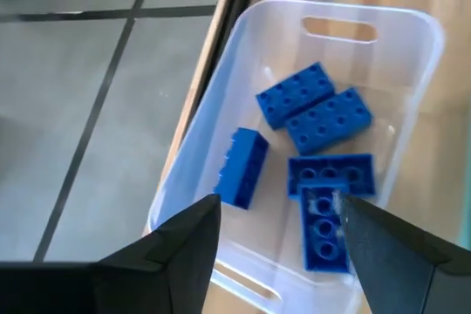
Is the blue studded block located at x=338, y=118 more than 55 millimeters in width? True or false? False
Considering only horizontal position, should the blue studded block located at x=338, y=118 be moved right or left to be centred in the frame? left
